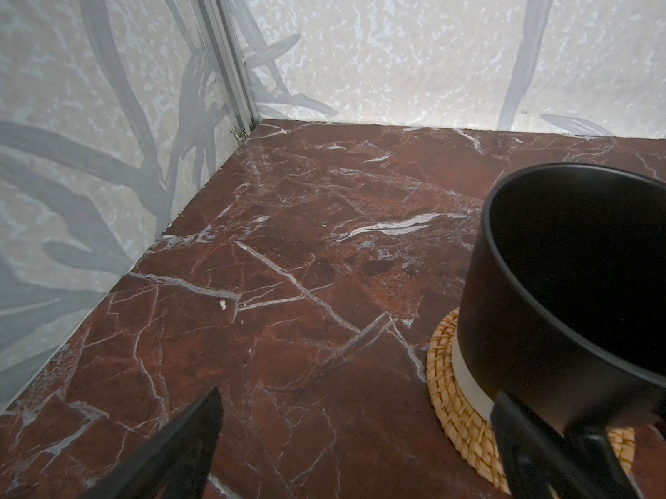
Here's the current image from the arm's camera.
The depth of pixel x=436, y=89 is 374 millimeters.
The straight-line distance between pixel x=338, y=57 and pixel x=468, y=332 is 391 millimeters.
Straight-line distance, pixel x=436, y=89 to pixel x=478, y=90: 55 millimeters.
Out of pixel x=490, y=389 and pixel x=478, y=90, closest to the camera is pixel x=490, y=389.
